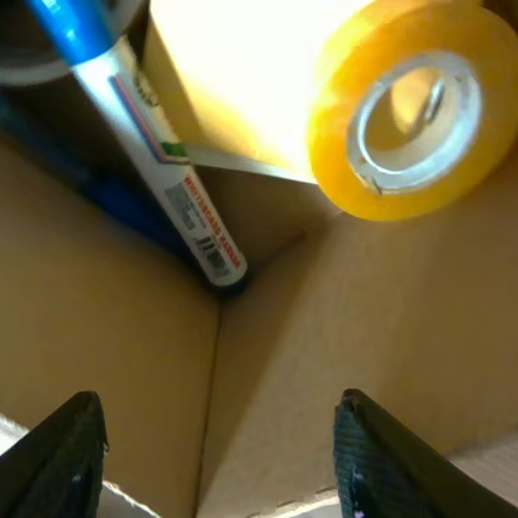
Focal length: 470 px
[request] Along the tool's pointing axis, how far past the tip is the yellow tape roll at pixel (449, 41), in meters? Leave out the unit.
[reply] 0.071
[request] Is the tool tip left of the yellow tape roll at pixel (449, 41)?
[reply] Yep
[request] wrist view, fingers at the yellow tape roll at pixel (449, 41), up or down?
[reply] up
